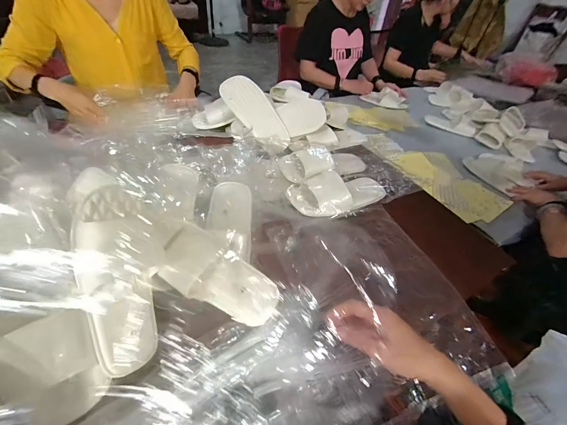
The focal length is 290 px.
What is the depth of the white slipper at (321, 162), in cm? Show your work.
Opposite edges: (280, 170), (358, 157)
Physical size across the line of sight ≈ 20.7 cm
Size in the image = √((358 - 280)² + (170 - 157)²) = 79 px
Depth = focal length · physical size / size in the image = 290 · 20.7 / 79 = 76.0 cm
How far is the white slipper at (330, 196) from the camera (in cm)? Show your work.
Opposite edges: (294, 207), (373, 179)
Physical size across the line of sight ≈ 19.4 cm
Size in the image = √((373 - 294)² + (207 - 179)²) = 84 px
Depth = focal length · physical size / size in the image = 290 · 19.4 / 84 = 67.0 cm
